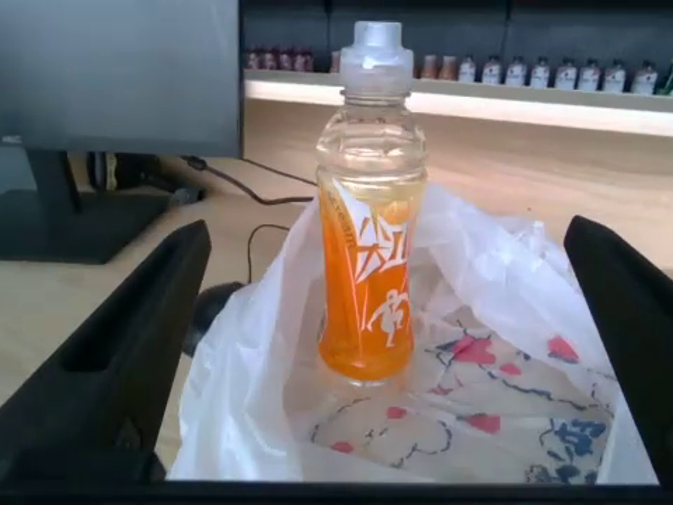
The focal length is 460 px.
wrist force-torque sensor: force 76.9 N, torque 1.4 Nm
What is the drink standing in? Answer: a white plastic bag
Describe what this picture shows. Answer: A gripper's two black fingers are on either side of a bottle of orange drink in a plastic bag, with a monitor and a shelf of small bottles behind.
Estimate the distance from the camera to the bag located at x=499, y=379. Report lengths in mm. Answer: 333
Give me the direct distance from the bottle located at x=368, y=267 to the bag located at x=499, y=379. Report lengths in mm. Answer: 147
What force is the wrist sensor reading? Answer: 76.9 N
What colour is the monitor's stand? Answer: The monitor's stand is black.
What's the camera's distance to the bottle located at x=368, y=267? Report lengths in mm. Answer: 269
